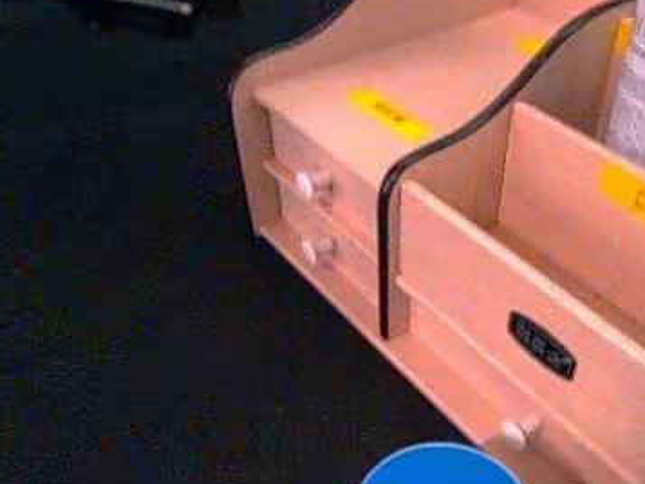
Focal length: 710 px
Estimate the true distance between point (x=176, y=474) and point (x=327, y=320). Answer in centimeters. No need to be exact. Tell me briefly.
Approximately 10 centimetres.
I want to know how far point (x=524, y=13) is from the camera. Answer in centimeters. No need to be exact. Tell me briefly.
Approximately 41 centimetres.
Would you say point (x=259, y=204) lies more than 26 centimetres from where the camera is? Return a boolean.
true
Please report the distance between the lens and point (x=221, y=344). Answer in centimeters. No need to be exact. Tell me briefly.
33 centimetres or so.
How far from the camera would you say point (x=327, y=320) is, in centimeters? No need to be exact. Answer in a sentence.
That's 34 centimetres.
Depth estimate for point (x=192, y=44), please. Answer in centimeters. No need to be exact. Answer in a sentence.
Its depth is about 59 centimetres.
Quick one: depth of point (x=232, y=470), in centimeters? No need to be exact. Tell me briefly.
28 centimetres, roughly.
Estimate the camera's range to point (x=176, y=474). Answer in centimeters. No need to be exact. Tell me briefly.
Looks like 28 centimetres.
